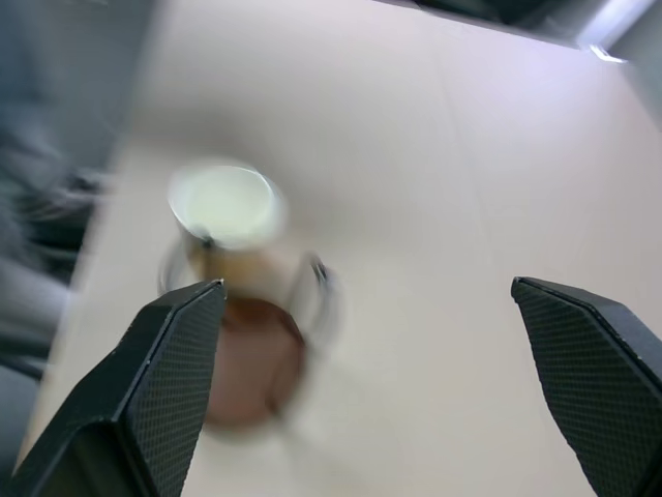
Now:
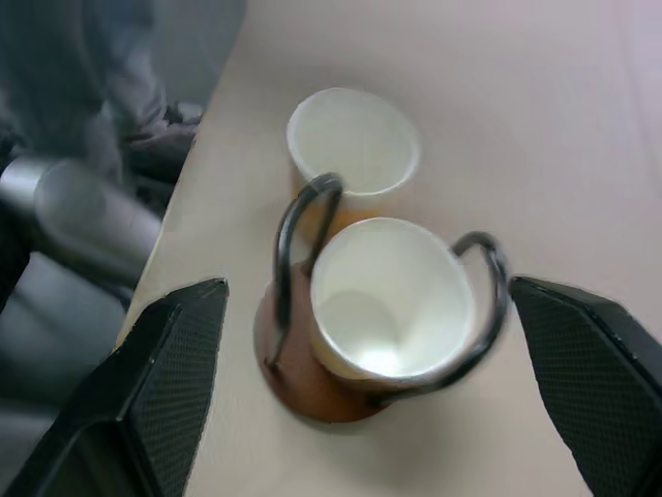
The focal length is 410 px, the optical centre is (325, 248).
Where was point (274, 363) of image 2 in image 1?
hidden
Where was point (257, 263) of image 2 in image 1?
hidden
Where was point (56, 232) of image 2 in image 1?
out of view
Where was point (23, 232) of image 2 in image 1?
out of view
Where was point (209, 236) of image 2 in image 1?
[114, 293]
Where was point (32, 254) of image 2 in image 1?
out of view
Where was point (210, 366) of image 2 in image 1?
on the gripper
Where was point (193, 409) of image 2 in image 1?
on the gripper
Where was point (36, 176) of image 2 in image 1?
out of view
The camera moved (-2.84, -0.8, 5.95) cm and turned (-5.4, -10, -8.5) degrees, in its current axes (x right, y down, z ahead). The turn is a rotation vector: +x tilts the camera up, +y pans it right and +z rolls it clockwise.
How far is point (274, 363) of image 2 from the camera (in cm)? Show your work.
In image 1: hidden, so can't triangulate
Depth by eye ≈ 24.7 cm
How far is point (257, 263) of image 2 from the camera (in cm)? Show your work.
In image 1: hidden, so can't triangulate
Depth by eye ≈ 27.8 cm
